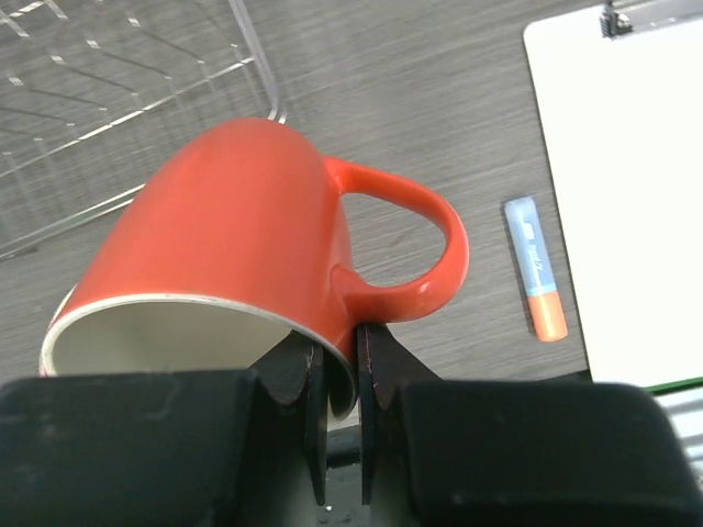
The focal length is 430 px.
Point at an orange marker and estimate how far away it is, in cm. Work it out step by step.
Position in the image: (521, 211)
Edges: (517, 198), (554, 341)
Apparent size = √((554 - 517)² + (341 - 198)²) = 148 px
Actual size ≈ 11.8 cm
Depth = focal length · actual size / apparent size = 430 · 11.8 / 148 = 34.3 cm
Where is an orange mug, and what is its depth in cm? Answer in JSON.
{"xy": [227, 255], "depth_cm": 9.9}
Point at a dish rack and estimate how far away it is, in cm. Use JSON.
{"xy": [111, 82], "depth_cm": 36.6}
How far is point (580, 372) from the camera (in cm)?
36.2
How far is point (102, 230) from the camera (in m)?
0.379
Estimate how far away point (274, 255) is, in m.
0.104
